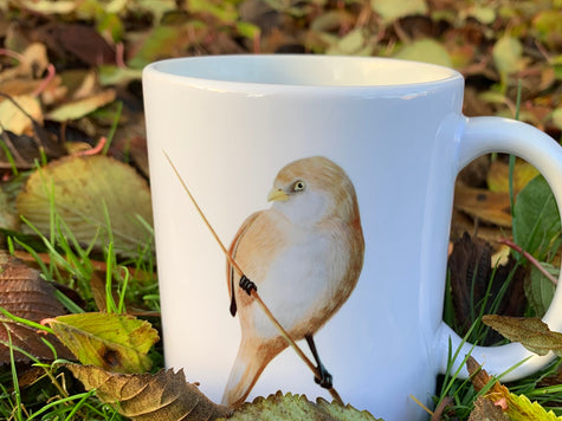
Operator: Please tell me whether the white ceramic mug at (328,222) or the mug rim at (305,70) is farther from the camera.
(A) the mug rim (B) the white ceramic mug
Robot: (A) the mug rim
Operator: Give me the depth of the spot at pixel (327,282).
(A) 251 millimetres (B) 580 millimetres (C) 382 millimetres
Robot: (A) 251 millimetres
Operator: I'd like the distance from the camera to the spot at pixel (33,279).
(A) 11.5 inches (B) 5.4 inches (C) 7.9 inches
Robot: (A) 11.5 inches
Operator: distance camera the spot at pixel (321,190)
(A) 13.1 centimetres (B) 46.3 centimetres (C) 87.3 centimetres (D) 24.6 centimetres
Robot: (D) 24.6 centimetres
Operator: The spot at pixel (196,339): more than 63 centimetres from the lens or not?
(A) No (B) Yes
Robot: (A) No
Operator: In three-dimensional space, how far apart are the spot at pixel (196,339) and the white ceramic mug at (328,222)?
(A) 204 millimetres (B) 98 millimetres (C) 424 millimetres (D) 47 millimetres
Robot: (D) 47 millimetres
